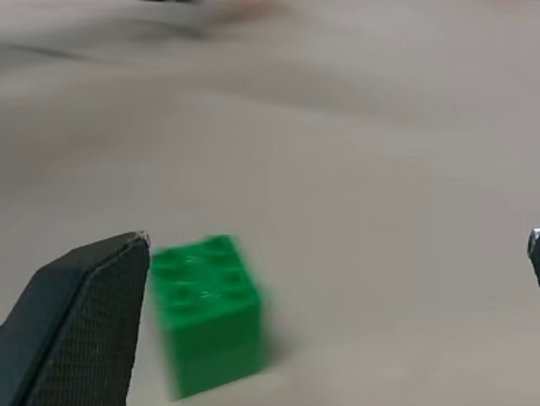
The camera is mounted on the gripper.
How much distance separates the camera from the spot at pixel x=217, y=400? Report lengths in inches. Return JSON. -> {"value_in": 7.6}
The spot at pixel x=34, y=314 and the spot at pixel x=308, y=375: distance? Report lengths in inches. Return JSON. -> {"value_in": 5.6}
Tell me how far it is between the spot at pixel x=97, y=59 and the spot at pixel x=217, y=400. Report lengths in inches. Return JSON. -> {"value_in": 9.9}
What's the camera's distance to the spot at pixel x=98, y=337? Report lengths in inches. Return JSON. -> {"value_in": 3.0}
